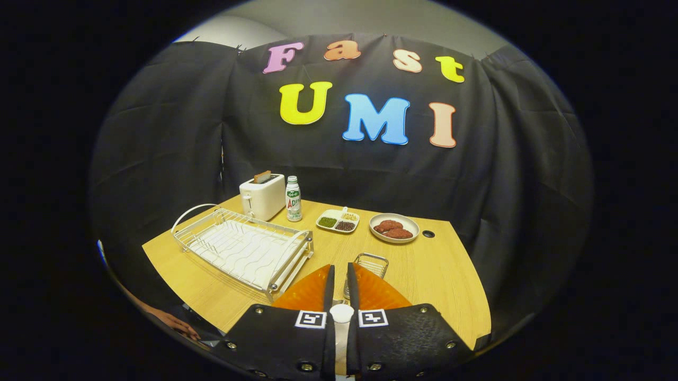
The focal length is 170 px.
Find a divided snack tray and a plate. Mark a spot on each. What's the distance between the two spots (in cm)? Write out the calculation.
Divided snack tray: pixel (347, 217), depth ≈ 69.6 cm
Plate: pixel (410, 226), depth ≈ 64.1 cm
Gap across the image ≈ 25.4 cm
Depth gap = 69.6 − 64.1 = 5.5 cm
Total distance = √(gap across the image² + depth gap²) = √(25.4² + 5.5²) = 26.0 cm
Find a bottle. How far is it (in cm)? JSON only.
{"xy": [293, 192], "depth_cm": 60.9}
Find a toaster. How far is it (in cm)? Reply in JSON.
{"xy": [262, 196], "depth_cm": 58.1}
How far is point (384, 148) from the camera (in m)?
0.82
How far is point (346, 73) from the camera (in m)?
0.68
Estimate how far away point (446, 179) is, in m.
0.82
